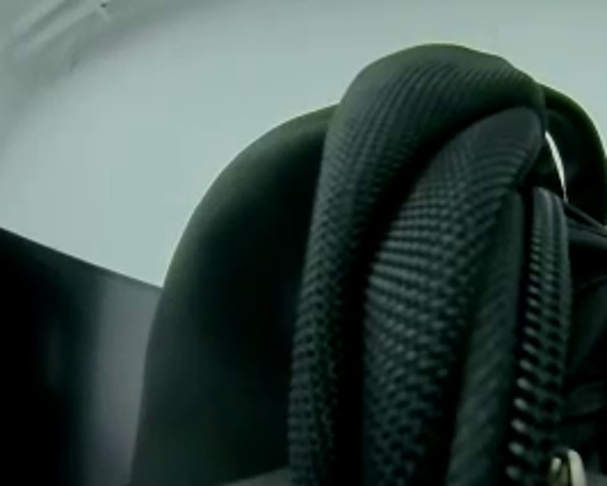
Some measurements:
> How big is the depth gap between the surface at (201, 5) and the surface at (213, 133) (feet)?
1.8
> Depth comparison between the surface at (265, 94) and the surface at (163, 39): which is farther?
surface at (163, 39)
